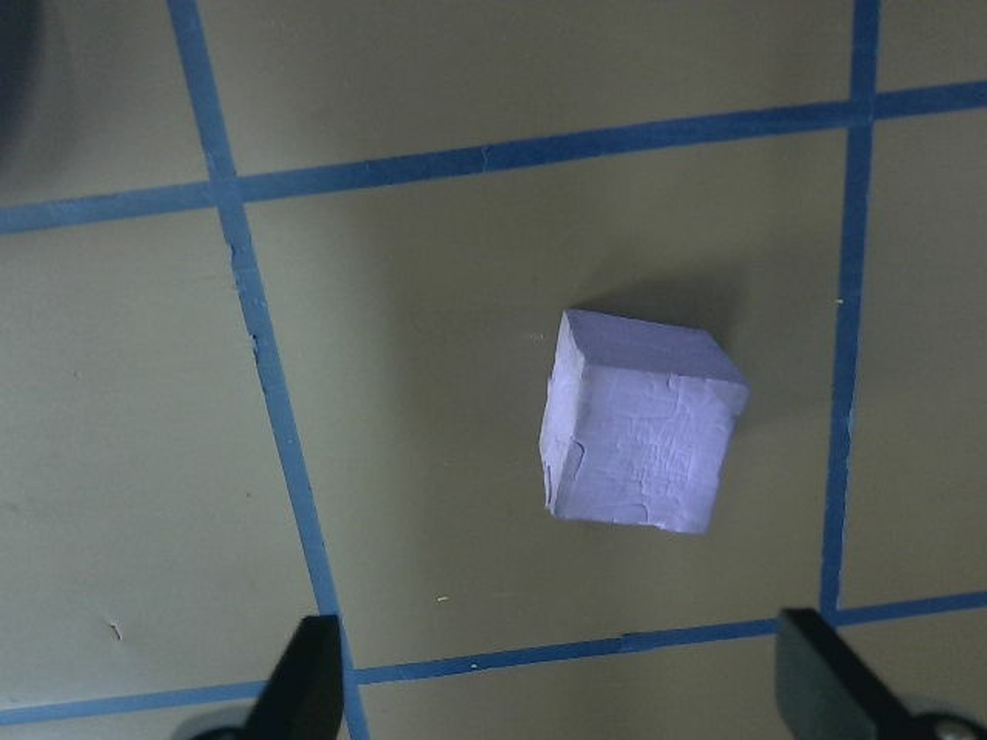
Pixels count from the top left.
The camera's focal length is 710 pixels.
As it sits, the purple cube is 6.1 cm tall.
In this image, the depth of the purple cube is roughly 24.4 cm.
